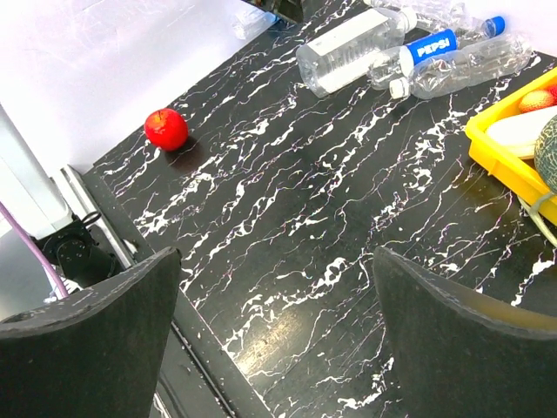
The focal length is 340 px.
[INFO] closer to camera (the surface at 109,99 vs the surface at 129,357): The surface at 129,357
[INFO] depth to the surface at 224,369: 45.3 cm
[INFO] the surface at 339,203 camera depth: 52.5 cm
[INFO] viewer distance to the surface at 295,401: 40.6 cm
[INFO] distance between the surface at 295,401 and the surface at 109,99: 67.5 cm
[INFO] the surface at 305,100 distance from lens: 65.4 cm
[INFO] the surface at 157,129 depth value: 62.2 cm
